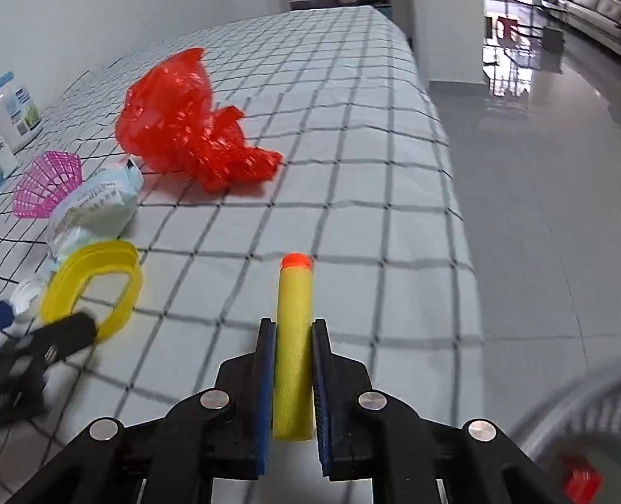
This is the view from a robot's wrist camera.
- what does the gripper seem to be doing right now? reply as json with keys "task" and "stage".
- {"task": "picking up or placing a slim yellow stick with a reddish-orange tip", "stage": "stick between the gripper fingers"}
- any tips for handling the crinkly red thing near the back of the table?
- pinch a raised fold gently and lift slowly, since it looks thin and could slip or tear.
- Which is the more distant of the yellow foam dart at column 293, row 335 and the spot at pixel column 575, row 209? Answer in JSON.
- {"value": "spot at pixel column 575, row 209"}
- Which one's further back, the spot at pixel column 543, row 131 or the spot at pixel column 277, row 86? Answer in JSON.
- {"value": "spot at pixel column 543, row 131"}
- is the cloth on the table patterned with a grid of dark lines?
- yes, it's a white cloth with dark lines crossing in a grid.
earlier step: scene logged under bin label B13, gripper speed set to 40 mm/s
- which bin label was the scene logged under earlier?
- it was logged under bin label B13.
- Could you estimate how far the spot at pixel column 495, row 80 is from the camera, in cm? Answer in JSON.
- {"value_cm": 204.3}
